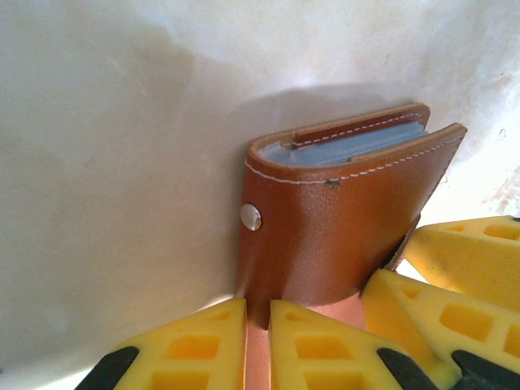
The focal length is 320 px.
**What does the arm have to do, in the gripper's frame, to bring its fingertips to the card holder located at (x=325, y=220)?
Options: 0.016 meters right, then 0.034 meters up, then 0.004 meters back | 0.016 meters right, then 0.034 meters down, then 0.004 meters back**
0.016 meters right, then 0.034 meters up, then 0.004 meters back

